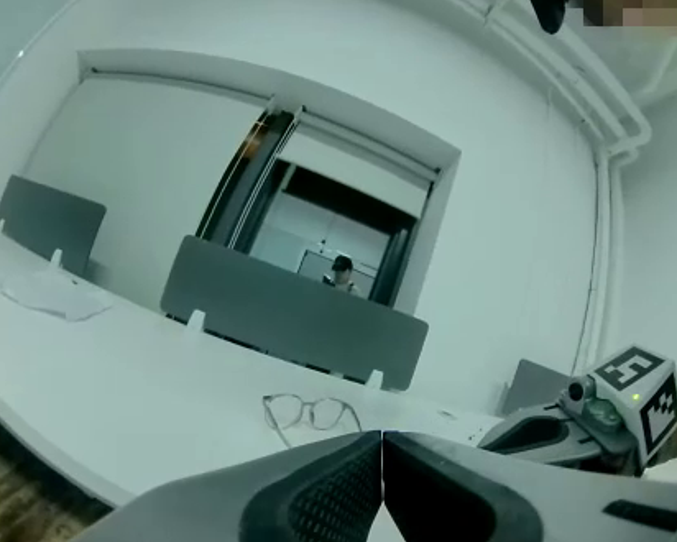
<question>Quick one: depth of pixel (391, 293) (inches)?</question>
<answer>About 44.7 in from the camera.</answer>
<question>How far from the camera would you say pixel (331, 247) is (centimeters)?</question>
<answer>Roughly 141.1 cm.</answer>
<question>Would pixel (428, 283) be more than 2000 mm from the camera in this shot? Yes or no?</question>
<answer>No</answer>
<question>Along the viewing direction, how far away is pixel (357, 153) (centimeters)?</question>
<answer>Pixel (357, 153) sits about 117.4 cm away.</answer>
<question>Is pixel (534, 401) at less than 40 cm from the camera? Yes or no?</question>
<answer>No</answer>
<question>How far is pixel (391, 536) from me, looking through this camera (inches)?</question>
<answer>It's 5.8 in away.</answer>
